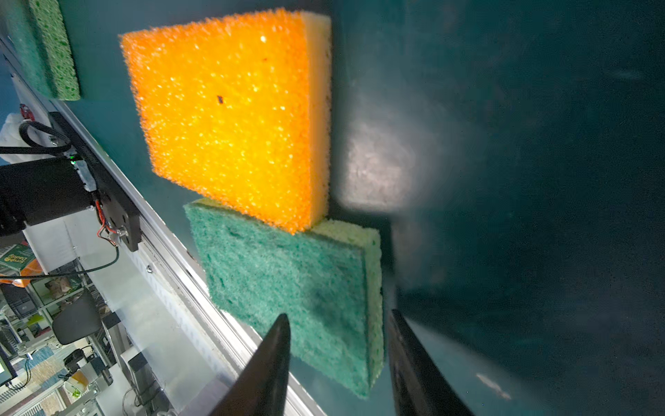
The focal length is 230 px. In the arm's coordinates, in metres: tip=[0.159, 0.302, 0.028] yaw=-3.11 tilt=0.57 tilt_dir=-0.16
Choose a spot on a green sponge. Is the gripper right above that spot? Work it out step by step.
Green sponge: at (287, 288)
Where the gripper would land: (334, 328)
Gap right in the picture ≈ -0.023 m
Gap up in the picture ≈ 0.009 m
Picture right, in the arm's axes = (cos(yaw), sin(yaw)) = (cos(-3.11), sin(-3.11)) = (-1.000, -0.032)
Picture up, in the arm's axes = (-sin(yaw), cos(yaw)) = (0.032, -1.000)
Move = gap right * picture right + gap up * picture up = -0.023 * (-1.000, -0.032) + 0.009 * (0.032, -1.000) = (0.023, -0.008) m
Goal = tip + move = (0.159, 0.302) + (0.023, -0.008) = (0.182, 0.294) m
Length of the move = sqrt(0.023^2 + (-0.008)^2) = 0.024 m
Lined up (within 0.02 m)? 0.024 >= 0.02, so no
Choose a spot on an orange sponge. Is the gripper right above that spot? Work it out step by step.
Orange sponge: at (230, 115)
Where the gripper would land: (334, 328)
Gap right in the picture ≈ -0.042 m
Gap up in the picture ≈ 0.076 m
Picture right, in the arm's axes = (cos(yaw), sin(yaw)) = (cos(-3.11), sin(-3.11)) = (-1.000, -0.032)
Picture up, in the arm's axes = (-sin(yaw), cos(yaw)) = (0.032, -1.000)
Move = gap right * picture right + gap up * picture up = -0.042 * (-1.000, -0.032) + 0.076 * (0.032, -1.000) = (0.044, -0.075) m
Goal = tip + move = (0.159, 0.302) + (0.044, -0.075) = (0.203, 0.227) m
Length of the move = sqrt(0.044^2 + (-0.075)^2) = 0.087 m
Lined up (within 0.02 m)? 0.087 >= 0.02, so no
